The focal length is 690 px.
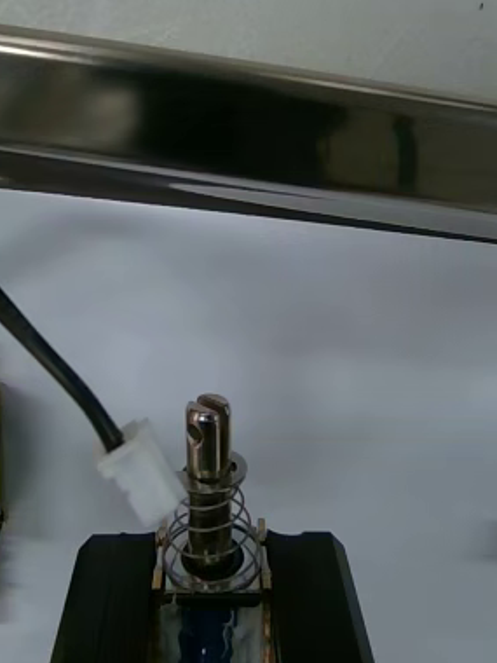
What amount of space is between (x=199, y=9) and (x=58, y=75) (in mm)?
33

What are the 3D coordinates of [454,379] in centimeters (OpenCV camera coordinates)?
(3.5, 0.8, 12.0)

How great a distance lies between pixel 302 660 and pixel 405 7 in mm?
84

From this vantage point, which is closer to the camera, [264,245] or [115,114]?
[115,114]

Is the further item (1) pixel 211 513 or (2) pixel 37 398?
(2) pixel 37 398

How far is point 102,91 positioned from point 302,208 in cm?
4.2

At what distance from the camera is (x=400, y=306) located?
0.113 meters

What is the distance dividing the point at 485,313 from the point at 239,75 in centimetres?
6.6

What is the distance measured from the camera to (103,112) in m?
0.067

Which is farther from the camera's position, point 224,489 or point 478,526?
point 478,526

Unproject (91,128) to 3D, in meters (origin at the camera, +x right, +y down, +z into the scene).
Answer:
(-0.016, -0.021, 0.068)

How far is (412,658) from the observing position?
0.504 ft

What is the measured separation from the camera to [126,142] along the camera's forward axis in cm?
6.9

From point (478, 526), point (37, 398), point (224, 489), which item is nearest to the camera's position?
point (224, 489)

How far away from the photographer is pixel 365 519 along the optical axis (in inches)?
5.26

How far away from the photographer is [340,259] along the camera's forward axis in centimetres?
10.7

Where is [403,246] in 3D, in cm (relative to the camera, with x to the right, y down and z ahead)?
(2.4, -1.3, 10.8)

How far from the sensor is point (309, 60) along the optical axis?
94mm

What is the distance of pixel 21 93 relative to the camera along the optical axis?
0.065 meters

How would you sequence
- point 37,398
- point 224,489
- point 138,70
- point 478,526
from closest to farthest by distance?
1. point 138,70
2. point 224,489
3. point 37,398
4. point 478,526

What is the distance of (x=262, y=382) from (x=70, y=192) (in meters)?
0.045

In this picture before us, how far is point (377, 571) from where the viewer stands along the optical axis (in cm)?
14.0

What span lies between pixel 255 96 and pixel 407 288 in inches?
2.06
